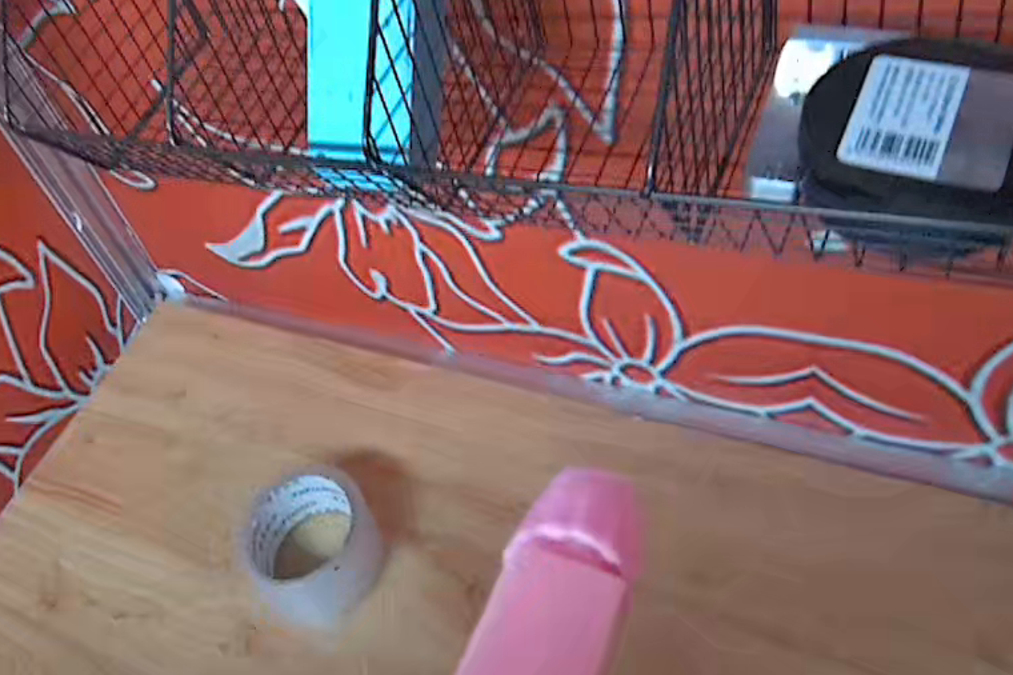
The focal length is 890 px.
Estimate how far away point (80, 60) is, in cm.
68.3
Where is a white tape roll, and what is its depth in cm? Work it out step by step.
Position in the image: (308, 532)
Edge pixels: (277, 484), (348, 611)
Size in the image = √((348 - 277)² + (611 - 484)²) = 145 px
Actual size ≈ 10.2 cm
Depth = focal length × actual size / size in the image = 890 × 10.2 / 145 = 62.6 cm
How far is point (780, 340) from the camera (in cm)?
55.3
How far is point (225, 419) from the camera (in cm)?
75.2
